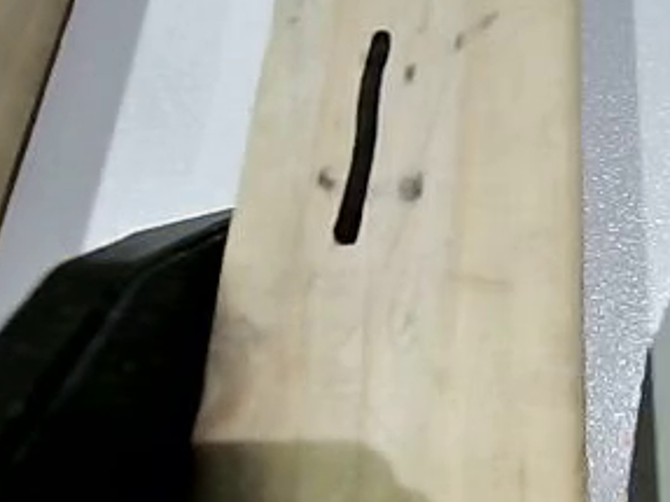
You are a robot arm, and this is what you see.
Going by depth from the camera, is the spot at pixel x=1, y=274 the nearer one relative to the spot at pixel x=68, y=267? Write 1 for yes and 0 for no. -> 0
depth of the spot at pixel x=664, y=113
[mm] Reply in plain English. -> In camera coordinates, the spot at pixel x=664, y=113 has a depth of 102 mm.
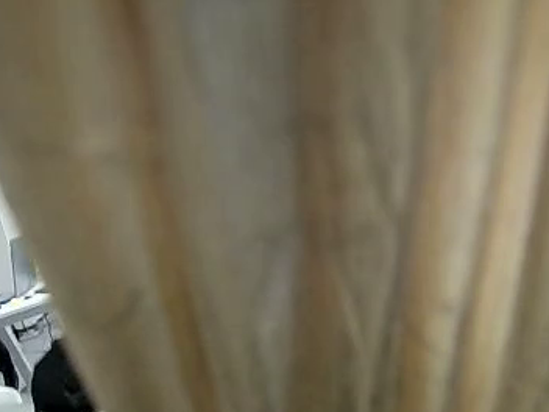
depth of the spot at pixel x=206, y=13
[mm] Reply in plain English. -> In camera coordinates, the spot at pixel x=206, y=13 has a depth of 47 mm.
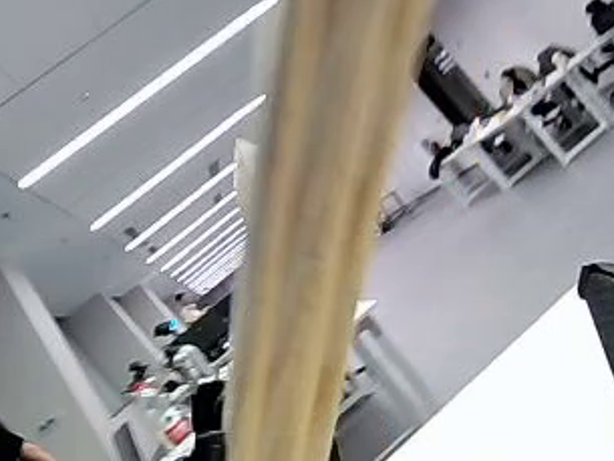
depth of the spot at pixel x=474, y=457
[mm] Reply in plain English. -> In camera coordinates, the spot at pixel x=474, y=457 has a depth of 710 mm.
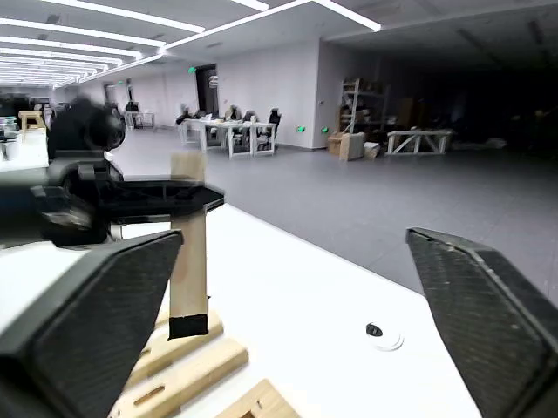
depth of the spot at pixel x=411, y=324
[mm] Reply in plain English. -> In camera coordinates, the spot at pixel x=411, y=324 has a depth of 412 mm.
